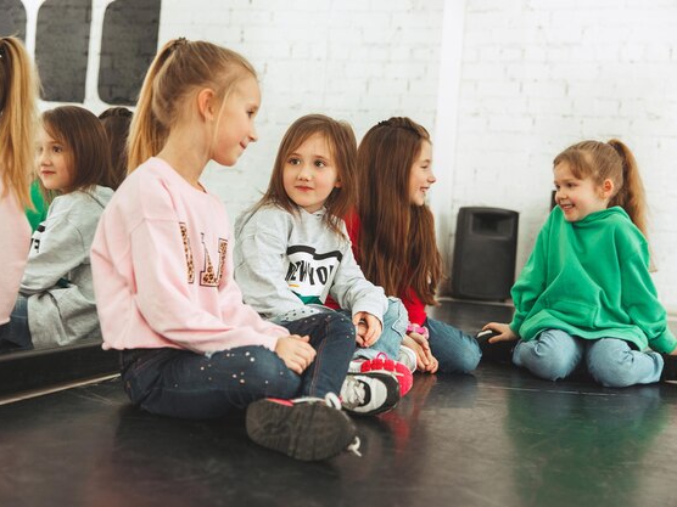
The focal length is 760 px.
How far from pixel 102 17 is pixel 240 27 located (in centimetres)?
115

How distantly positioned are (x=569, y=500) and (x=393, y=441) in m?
0.34

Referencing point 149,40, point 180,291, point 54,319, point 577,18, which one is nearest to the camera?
point 180,291

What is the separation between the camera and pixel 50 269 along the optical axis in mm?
1864

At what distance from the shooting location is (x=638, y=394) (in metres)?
2.05

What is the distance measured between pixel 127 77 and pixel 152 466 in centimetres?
222

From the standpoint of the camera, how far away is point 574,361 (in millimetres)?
2222

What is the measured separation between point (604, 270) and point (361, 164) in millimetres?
793

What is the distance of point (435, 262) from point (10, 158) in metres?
1.19

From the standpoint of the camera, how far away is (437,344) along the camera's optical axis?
2176 millimetres

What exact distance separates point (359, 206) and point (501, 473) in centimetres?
113

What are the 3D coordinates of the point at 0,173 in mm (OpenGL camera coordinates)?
(-669, 159, -1504)

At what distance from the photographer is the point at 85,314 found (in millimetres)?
1915

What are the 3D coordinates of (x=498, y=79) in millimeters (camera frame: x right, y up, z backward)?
(1047, 1138, -4970)

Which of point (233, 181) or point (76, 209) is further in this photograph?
point (233, 181)

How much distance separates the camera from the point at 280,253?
5.87 feet

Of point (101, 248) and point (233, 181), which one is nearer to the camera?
point (101, 248)

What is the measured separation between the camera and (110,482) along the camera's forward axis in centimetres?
102

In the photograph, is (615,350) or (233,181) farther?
(233,181)

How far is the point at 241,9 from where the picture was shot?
4.10 m

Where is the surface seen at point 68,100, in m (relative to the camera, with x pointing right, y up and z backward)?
(-0.87, 0.49, -2.44)

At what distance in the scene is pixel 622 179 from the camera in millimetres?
2408

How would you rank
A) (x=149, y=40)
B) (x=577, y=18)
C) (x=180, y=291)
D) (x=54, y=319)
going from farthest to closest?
1. (x=577, y=18)
2. (x=149, y=40)
3. (x=54, y=319)
4. (x=180, y=291)
